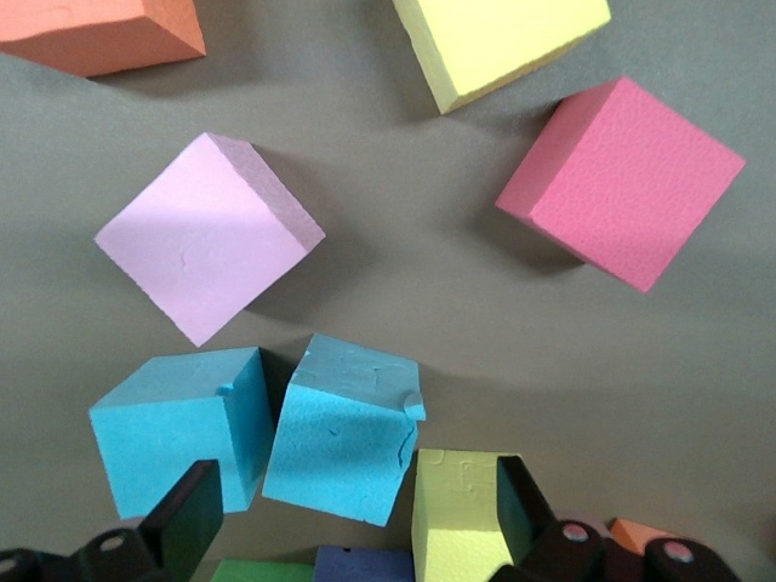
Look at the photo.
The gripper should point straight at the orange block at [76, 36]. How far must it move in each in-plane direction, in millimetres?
105 mm left, then 152 mm up
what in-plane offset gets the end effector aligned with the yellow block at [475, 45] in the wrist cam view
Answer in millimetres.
41 mm right, then 146 mm up
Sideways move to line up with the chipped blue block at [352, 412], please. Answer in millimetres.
5 mm left
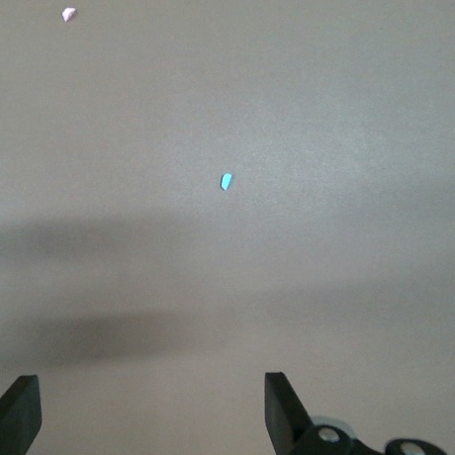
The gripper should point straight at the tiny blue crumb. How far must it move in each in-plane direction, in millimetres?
50 mm right, then 91 mm up
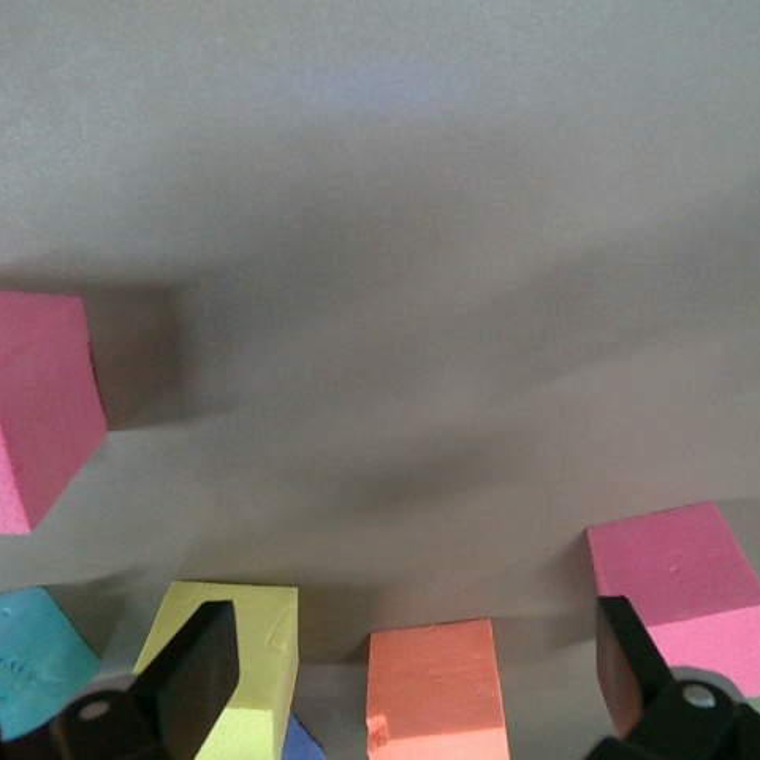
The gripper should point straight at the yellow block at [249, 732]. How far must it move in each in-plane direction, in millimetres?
74 mm left, then 94 mm down
